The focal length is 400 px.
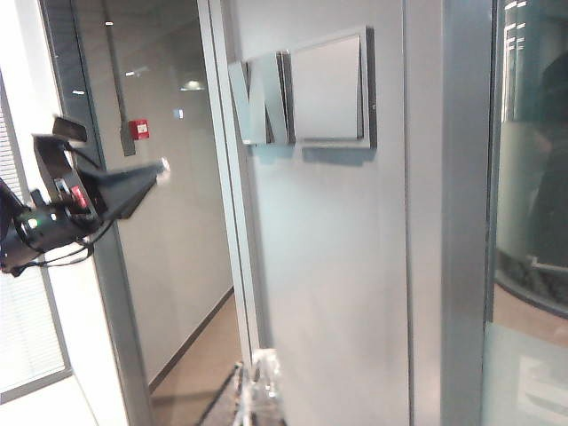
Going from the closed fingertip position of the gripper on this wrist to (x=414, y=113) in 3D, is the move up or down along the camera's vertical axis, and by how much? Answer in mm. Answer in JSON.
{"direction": "up", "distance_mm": 101}

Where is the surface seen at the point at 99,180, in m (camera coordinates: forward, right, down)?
(0.417, -0.195, -0.032)

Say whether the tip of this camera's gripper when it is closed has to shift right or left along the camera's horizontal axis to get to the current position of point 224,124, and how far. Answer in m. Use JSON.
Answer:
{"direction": "left", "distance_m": 0.065}

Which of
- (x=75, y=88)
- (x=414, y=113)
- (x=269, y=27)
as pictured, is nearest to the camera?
(x=414, y=113)

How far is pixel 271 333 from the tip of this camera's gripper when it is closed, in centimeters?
42.4

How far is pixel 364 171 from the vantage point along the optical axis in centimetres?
31.5

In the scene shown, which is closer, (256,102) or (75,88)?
(256,102)

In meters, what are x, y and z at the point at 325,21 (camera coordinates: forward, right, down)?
(0.310, 0.028, -0.145)

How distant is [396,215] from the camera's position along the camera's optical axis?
0.295 metres

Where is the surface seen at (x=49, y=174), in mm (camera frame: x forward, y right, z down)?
(389, -230, -36)

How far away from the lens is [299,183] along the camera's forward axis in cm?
38.9

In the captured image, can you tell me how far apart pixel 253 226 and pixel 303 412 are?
0.234 metres

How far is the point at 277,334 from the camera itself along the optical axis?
1.616 feet

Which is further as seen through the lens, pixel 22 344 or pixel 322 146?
pixel 22 344

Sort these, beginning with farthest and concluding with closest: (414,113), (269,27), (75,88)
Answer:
(75,88) → (269,27) → (414,113)

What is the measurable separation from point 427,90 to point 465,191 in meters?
0.071

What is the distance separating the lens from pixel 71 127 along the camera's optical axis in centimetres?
43.6

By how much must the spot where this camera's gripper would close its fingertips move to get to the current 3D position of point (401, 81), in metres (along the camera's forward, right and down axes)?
(0.168, 0.082, -0.122)

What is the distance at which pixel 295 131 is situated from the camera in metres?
0.365

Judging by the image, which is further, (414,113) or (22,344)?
(22,344)

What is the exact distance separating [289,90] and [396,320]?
21.5 cm

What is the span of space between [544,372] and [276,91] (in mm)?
315

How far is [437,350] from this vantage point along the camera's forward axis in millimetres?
297

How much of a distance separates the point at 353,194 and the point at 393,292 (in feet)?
0.277

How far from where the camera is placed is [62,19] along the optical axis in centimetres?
119.3

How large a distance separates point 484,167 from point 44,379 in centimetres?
190.6

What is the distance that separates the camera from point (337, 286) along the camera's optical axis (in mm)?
381
